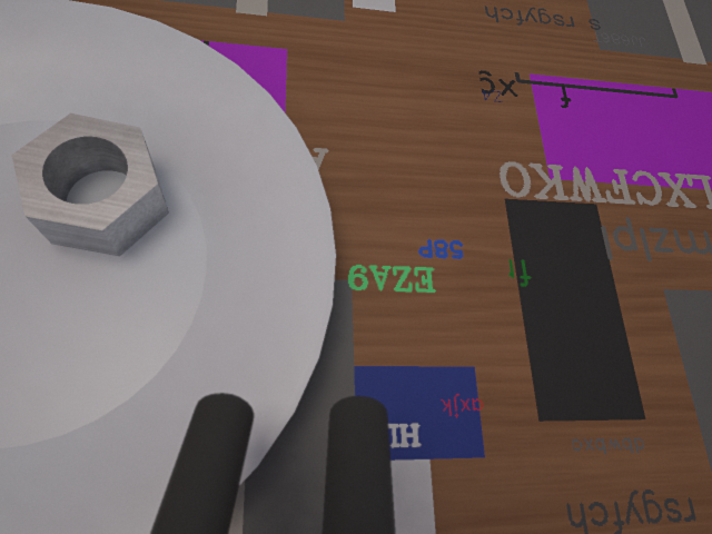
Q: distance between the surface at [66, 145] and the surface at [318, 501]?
approx. 13.8 cm
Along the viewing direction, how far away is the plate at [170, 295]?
approx. 16.9 cm
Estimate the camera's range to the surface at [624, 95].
approx. 24.4 cm
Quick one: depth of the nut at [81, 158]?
approx. 17.1 cm
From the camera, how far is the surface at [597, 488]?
approx. 17.2 cm
